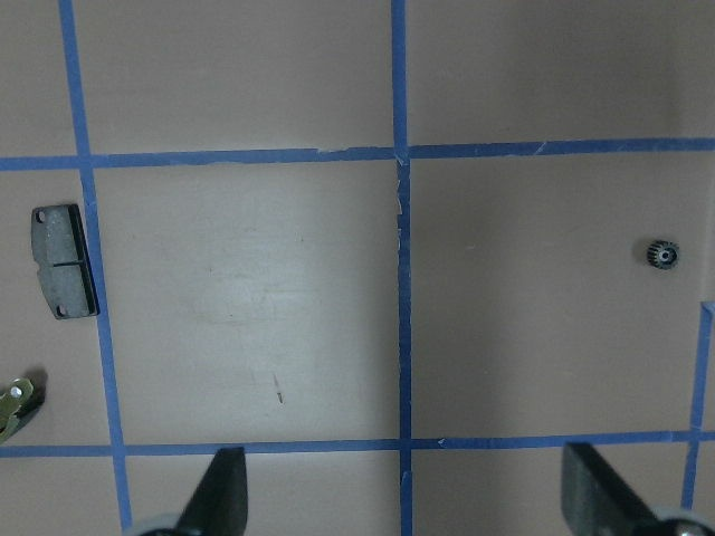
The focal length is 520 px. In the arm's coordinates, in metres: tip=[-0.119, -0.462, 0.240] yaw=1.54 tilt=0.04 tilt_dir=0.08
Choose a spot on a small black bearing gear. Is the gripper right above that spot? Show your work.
Small black bearing gear: at (664, 254)
Where the gripper would land: (377, 295)
Error right in the image ≈ 0.223 m
Error up in the image ≈ 0.028 m
Image right, in the arm's axes = (cos(yaw), sin(yaw)) = (cos(1.54), sin(1.54)) = (0.031, 1.000)
Image up, in the arm's axes = (-sin(yaw), cos(yaw)) = (-1.000, 0.031)
Move = error right · image right + error up · image up = 0.223 · (0.031, 1.000) + 0.028 · (-1.000, 0.031) = (-0.021, 0.224) m
Target = tip + move = (-0.119, -0.462) + (-0.021, 0.224) = (-0.140, -0.238) m
Length of the move = √((-0.021)² + 0.224²) = 0.225 m
Lined up (within 0.02 m)? 0.225 ≥ 0.02, so no
